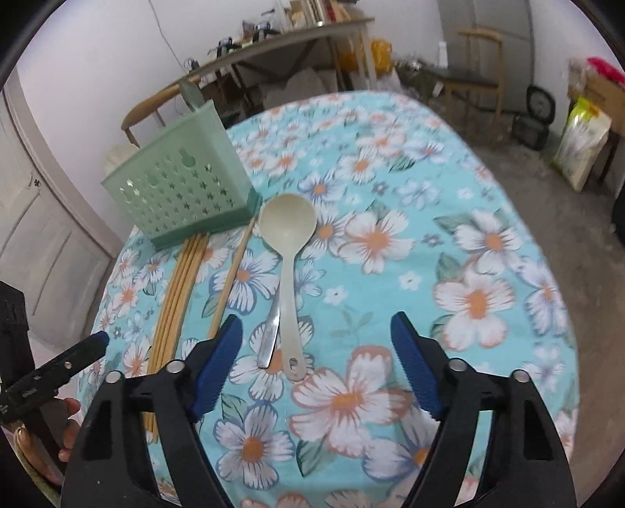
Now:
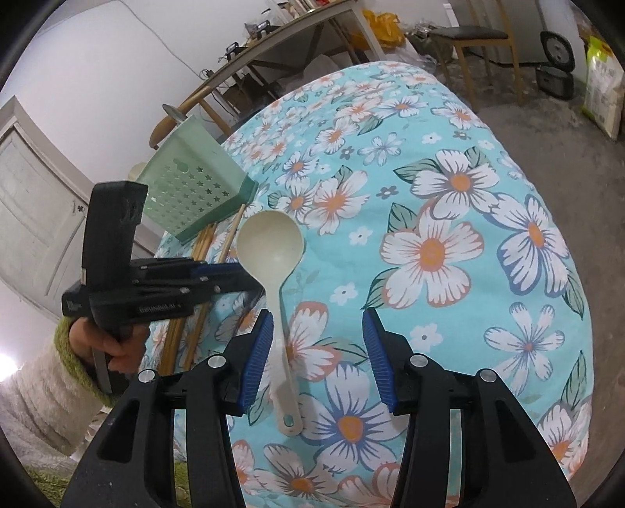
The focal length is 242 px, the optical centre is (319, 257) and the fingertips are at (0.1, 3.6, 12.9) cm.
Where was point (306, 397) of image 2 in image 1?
[379, 441]
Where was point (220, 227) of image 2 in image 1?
[215, 240]
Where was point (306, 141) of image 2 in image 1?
[325, 163]
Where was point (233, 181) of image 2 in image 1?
[241, 190]
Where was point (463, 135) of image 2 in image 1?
[489, 195]
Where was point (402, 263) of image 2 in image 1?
[456, 310]
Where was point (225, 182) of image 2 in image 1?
[235, 190]
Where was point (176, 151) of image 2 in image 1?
[186, 140]
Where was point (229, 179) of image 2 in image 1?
[238, 187]
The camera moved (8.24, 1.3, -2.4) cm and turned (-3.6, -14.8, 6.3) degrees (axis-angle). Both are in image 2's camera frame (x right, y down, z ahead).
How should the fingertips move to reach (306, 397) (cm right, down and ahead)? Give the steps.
Match in image 1: (379, 441)
Lens distortion: too large to triangulate
Depth ≈ 12.7 cm
Right of the camera ≈ -0.8 cm
Down from the camera ≈ 8.4 cm
Offset = (right, down, depth) - fingertips = (-0.8, 8.4, 12.7) - (0.1, 3.6, 12.9) = (-0.9, 4.8, -0.2) cm
Between the fingers? no
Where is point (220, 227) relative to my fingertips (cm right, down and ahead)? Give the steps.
Match in image 1: (215, 240)
Lens distortion: small
Without the rotation = (215, 240) rotated by (3.6, 14.8, -6.3) degrees = (281, 234)
Shift in x = 281 - 220 = 61 px
Pixels from centre = 281 - 319 = -38 px
Depth = (focal length * move right - pixels from centre * move ahead) / shift = (242 * 8.24 - (-38) * (-2.4)) / 61 = (1994.08 - 91.2) / 61 = 1902.88 / 61 = 31.2 cm
Right of the camera ≈ -13.6 cm
Down from the camera ≈ -4.1 cm
Offset = (right, down, depth) - fingertips = (-13.6, -4.1, 31.2) - (0.1, 3.6, 12.9) = (-13.7, -7.7, 18.3) cm
Between the fingers? no
